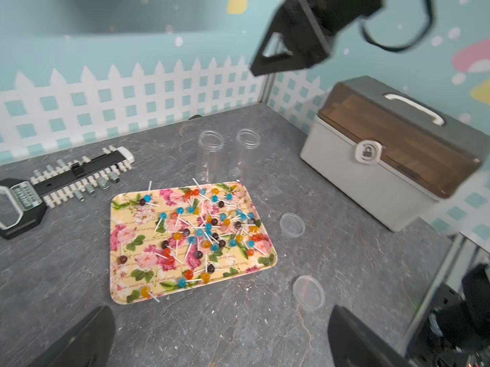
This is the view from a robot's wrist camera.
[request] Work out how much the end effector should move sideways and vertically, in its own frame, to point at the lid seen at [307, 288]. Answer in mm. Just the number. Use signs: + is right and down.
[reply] [166, 247]
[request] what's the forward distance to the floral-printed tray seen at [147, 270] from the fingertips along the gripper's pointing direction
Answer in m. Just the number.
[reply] 0.227
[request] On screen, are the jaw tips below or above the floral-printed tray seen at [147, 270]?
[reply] below
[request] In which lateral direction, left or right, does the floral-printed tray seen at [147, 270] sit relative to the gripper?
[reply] left
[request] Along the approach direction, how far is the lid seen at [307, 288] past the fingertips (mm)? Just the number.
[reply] 235
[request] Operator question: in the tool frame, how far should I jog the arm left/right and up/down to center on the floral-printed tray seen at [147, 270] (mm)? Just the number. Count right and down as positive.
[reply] [-123, 196]
